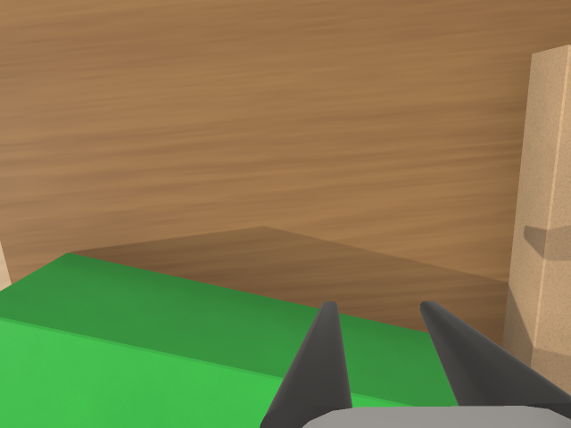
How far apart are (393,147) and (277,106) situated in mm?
62

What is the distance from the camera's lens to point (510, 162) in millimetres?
228

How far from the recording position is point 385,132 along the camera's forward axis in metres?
0.229

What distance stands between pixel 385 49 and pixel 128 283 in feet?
0.564

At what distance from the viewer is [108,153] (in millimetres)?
242

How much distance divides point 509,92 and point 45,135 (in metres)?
0.235

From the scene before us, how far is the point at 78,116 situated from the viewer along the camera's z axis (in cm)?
23.9

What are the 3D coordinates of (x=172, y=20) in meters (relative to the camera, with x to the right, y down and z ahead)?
(-0.054, -0.093, 0.225)

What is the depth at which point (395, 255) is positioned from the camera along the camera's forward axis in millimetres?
243

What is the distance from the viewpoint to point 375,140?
23.1cm

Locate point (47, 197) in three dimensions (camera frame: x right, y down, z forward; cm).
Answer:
(-12.4, -0.9, 25.0)

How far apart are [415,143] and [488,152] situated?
3.8cm

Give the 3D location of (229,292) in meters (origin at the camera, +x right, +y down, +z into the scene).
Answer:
(-0.029, 0.042, 0.248)

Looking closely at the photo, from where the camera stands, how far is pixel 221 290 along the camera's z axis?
9.82 inches

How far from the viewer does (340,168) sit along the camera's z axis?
0.235m

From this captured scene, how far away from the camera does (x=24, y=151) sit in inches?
9.66

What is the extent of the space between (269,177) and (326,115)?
0.142ft
